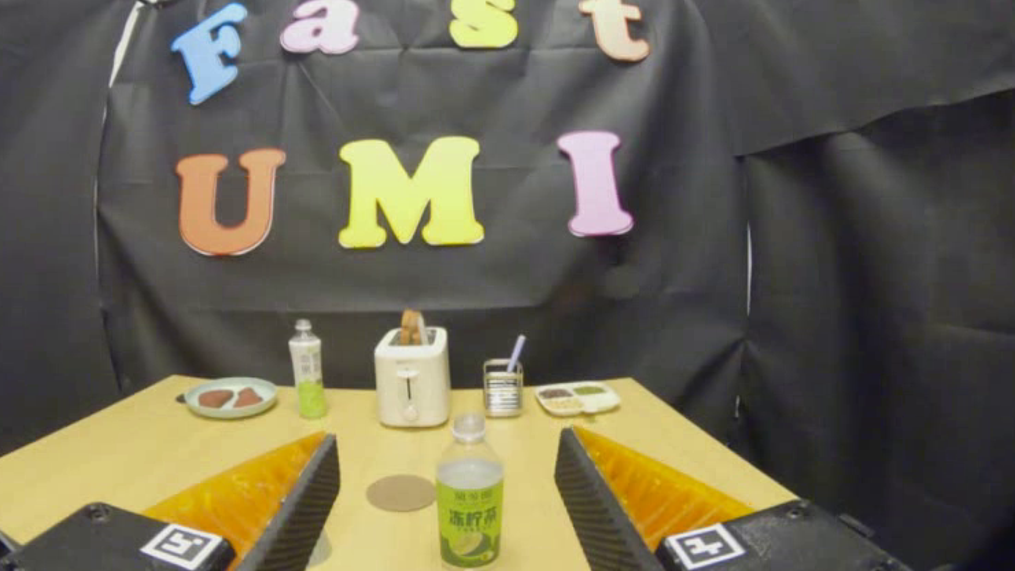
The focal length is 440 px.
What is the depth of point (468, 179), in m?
1.068
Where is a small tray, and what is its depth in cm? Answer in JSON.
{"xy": [578, 398], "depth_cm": 80.0}
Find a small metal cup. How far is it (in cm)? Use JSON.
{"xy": [502, 389], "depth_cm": 79.3}
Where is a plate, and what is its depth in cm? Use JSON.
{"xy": [231, 397], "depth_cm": 81.3}
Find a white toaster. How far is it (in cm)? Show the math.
Position in the image: (412, 378)
Edges: (376, 379), (449, 375)
Size in the image = √((449 - 376)² + (379 - 375)²) = 73 px
Actual size ≈ 12.6 cm
Depth = focal length × actual size / size in the image = 440 × 12.6 / 73 = 75.9 cm
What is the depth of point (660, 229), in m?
1.036
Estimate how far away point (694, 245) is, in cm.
101.0
